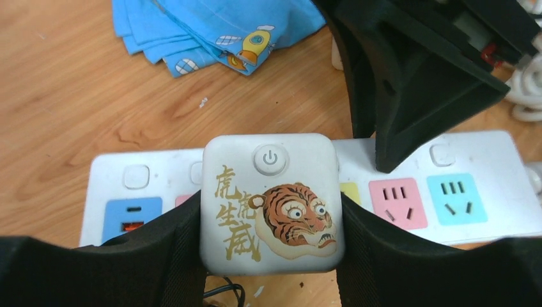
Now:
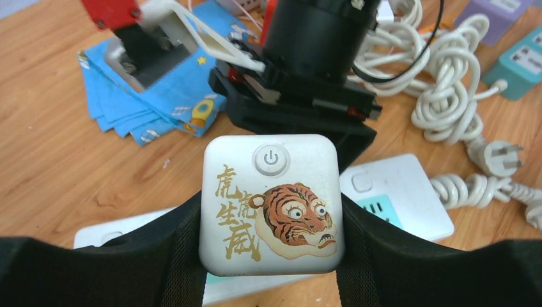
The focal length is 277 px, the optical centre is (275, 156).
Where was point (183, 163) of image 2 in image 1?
[224, 105]
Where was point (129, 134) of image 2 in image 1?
[161, 61]
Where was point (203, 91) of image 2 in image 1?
[256, 21]
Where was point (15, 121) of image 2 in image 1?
[23, 27]
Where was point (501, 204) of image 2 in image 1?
out of view
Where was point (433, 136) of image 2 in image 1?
[525, 114]
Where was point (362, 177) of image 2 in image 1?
[443, 149]
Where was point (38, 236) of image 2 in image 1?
[48, 166]
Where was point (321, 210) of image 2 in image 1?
moved
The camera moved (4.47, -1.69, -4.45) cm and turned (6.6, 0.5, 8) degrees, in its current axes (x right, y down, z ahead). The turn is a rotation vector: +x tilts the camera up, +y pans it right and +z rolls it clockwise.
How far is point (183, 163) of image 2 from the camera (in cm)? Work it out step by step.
In image 1: (224, 105)
Lens distortion: small
Without the rotation = (224, 105) rotated by (-6.6, -0.5, -8) degrees = (218, 145)
Shift in x = 218 - 183 = 35 px
Pixels from centre = 218 - 275 = -57 px
Depth = (focal length * move right - pixels from centre * move ahead) / shift = (277 * 4.47 - (-57) * (-4.45)) / 35 = (1238.19 - 253.65) / 35 = 984.54 / 35 = 28.1 cm
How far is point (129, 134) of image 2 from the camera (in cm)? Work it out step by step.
In image 1: (161, 61)
Lens distortion: small
Without the rotation = (161, 61) rotated by (-6.6, -0.5, -8) degrees = (152, 111)
Shift in x = 152 - 129 = 23 px
Pixels from centre = 152 - 275 = -123 px
Depth = (focal length * move right - pixels from centre * move ahead) / shift = (277 * 4.47 - (-123) * (-4.45)) / 23 = (1238.19 - 547.35) / 23 = 690.84 / 23 = 30.0 cm
